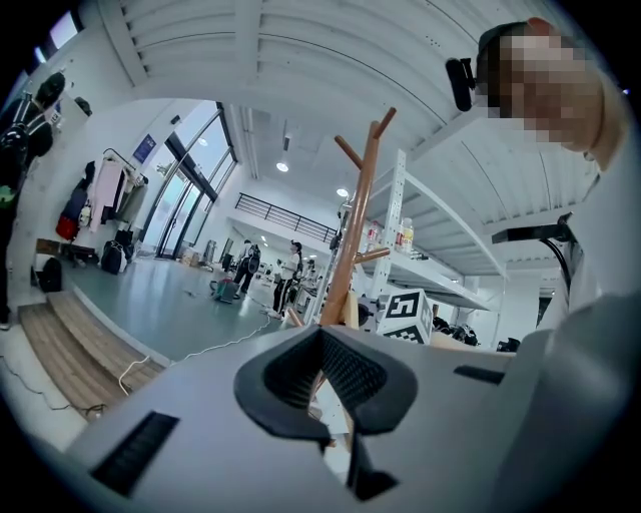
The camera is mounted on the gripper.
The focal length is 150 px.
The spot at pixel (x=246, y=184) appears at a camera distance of 17.1 ft.
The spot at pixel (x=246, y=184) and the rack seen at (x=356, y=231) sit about 20.8 ft from each other.
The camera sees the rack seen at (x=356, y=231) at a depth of 0.9 ft.
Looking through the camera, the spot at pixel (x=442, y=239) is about 3.4 ft away.
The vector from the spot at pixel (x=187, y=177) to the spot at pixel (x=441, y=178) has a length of 15.8 ft.
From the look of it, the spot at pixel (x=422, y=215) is 2.8 ft from the camera.
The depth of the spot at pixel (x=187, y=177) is 8.6 ft.
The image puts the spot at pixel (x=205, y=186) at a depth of 11.0 ft.
